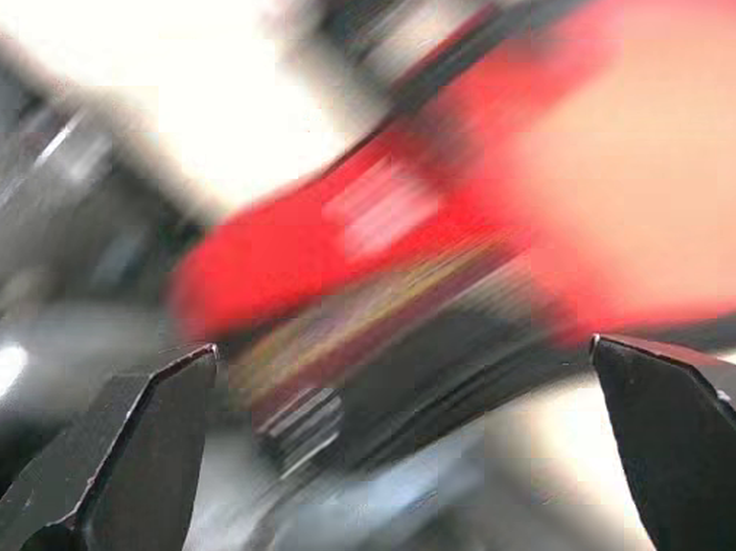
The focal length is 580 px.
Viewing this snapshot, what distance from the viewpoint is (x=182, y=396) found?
0.286 ft

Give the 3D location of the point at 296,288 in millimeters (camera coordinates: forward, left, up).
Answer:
(207, 26, -5)

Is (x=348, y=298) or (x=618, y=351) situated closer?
(x=618, y=351)

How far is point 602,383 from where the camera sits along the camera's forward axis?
4.11 inches

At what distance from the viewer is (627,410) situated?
0.316ft

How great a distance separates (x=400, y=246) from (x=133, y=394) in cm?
14.3

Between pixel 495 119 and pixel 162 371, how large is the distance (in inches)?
7.17

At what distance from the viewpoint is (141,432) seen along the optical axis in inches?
2.77

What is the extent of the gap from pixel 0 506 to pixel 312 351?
14.0cm

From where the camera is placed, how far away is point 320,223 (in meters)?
0.22

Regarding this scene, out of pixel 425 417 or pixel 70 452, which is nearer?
pixel 70 452

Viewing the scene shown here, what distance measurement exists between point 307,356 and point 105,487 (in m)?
0.14

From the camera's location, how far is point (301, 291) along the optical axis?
206mm

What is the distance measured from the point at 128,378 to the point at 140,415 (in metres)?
0.01

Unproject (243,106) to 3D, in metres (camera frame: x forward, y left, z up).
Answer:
(0.265, 0.058, 0.078)

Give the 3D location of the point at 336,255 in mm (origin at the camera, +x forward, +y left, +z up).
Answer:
(210, 12, 7)

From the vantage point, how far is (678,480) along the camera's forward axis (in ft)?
0.27

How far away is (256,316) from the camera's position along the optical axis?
20.5cm

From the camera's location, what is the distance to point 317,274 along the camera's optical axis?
0.682ft

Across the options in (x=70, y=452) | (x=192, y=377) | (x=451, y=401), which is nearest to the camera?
(x=70, y=452)

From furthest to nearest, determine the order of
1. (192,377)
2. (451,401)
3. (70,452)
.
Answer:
(451,401) → (192,377) → (70,452)

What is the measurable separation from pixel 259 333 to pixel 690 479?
0.487ft

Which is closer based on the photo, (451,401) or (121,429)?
(121,429)
